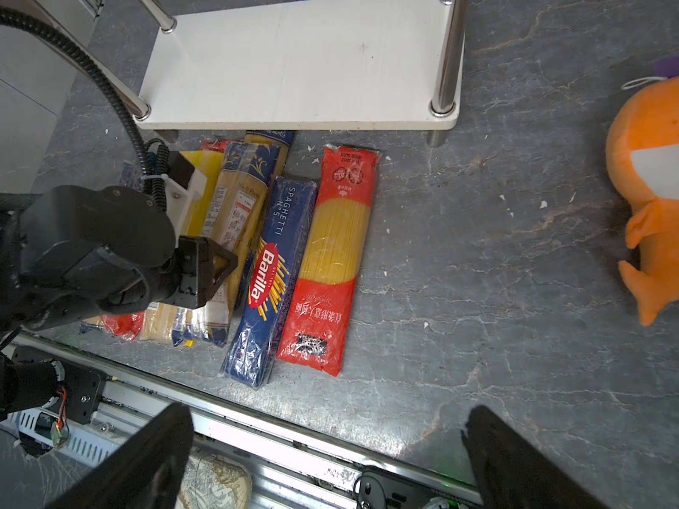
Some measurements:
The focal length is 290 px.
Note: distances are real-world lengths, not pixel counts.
Calculate the distance from the spot at (528, 447) to the spot at (175, 171). -> 0.335 meters.
Locate a blue Barilla pack with one point. -> (274, 272)
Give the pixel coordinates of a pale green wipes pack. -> I don't see the pale green wipes pack anywhere in the frame.
